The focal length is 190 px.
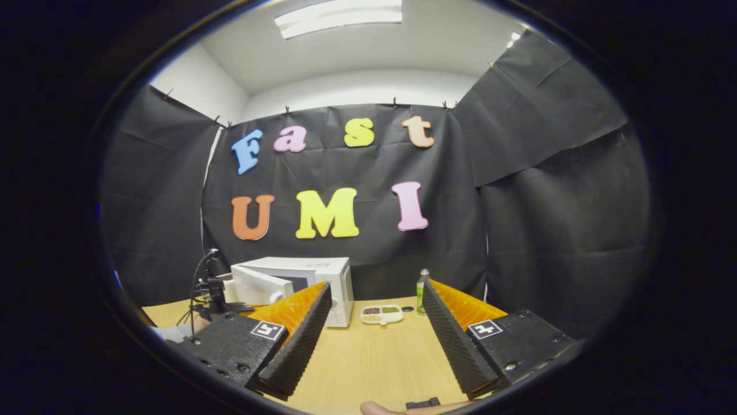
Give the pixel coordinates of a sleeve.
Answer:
[173,331]

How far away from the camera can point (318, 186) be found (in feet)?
3.388

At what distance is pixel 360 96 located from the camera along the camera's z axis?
1.514 meters

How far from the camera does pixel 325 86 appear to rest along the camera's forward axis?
158.0 cm

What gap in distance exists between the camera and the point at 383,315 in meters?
0.608

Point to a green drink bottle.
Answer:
(423, 291)

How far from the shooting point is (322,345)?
39.4cm

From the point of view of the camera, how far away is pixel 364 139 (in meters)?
1.081

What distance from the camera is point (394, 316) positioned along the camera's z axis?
59.6 centimetres

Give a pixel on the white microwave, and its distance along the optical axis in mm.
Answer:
(343,290), 553 mm

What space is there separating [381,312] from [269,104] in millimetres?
2371

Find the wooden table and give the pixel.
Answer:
(368,357)

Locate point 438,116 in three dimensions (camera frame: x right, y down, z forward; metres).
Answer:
(0.494, -0.784, 1.112)

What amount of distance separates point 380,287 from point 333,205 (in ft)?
1.871

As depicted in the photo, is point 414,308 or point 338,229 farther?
point 338,229

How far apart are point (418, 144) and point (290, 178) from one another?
82.4 cm

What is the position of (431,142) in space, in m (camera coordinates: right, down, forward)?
(0.387, -0.492, 1.053)

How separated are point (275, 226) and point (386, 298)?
778 mm

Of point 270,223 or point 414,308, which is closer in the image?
point 414,308

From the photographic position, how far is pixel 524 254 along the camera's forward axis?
0.602 m

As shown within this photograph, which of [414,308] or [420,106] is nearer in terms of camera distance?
[414,308]

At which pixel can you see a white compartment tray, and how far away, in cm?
(382, 314), 62.2 cm
